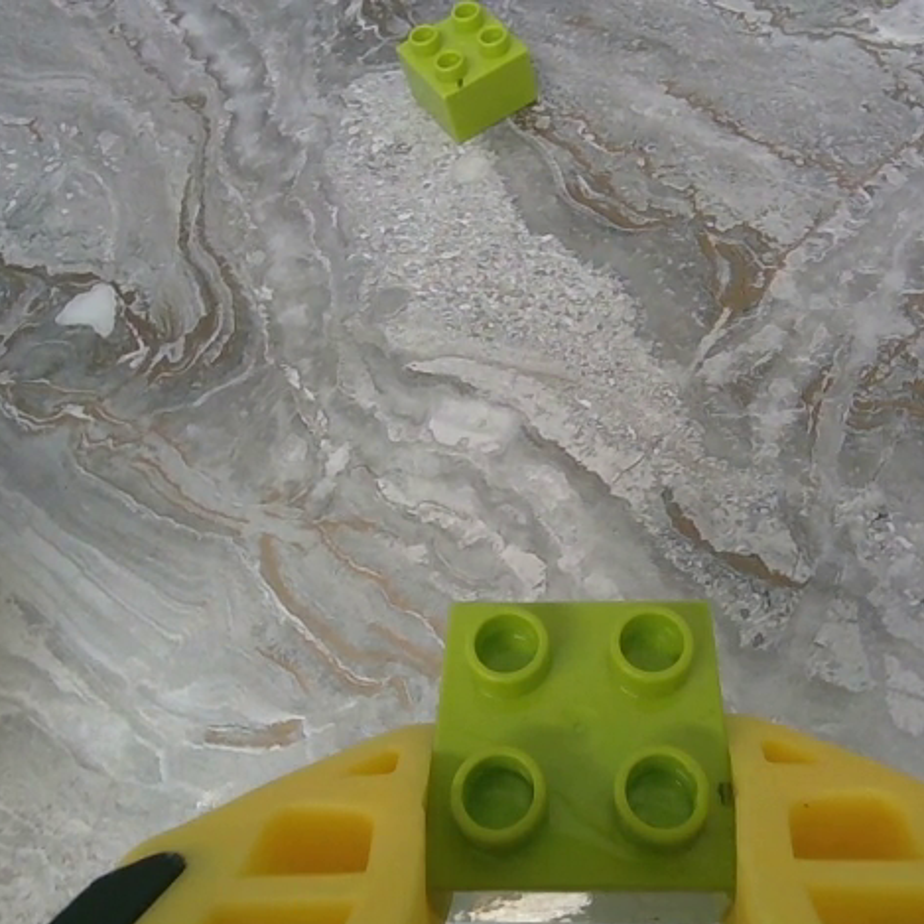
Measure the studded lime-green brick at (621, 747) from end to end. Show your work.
True span: about 3.0 cm
Edge pixels: (434, 747), (726, 747)
Apparent span = 726 - 434 = 292 px
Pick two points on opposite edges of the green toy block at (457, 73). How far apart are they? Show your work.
True span: about 3.7 cm
Edge pixels: (416, 97), (518, 40)
Apparent span = sqrt((518 - 416)^2 + (97 - 40)^2) = 117 px
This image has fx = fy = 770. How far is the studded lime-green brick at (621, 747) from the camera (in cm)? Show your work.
Distance from the camera = focal length * true span / apparent span = 770 * 3.0 / 292 = 7.9 cm
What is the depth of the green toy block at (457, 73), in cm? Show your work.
Distance from the camera = focal length * true span / apparent span = 770 * 3.7 / 117 = 24.4 cm
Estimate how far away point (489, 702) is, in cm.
8.3
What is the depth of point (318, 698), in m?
0.181
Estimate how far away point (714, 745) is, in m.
0.080
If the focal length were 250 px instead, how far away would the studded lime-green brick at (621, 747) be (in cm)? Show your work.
Distance from the camera = focal length * true span / apparent span = 250 * 3.0 / 292 = 2.6 cm
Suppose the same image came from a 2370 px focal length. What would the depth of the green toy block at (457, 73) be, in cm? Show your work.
Distance from the camera = focal length * true span / apparent span = 2370 * 3.7 / 117 = 74.9 cm
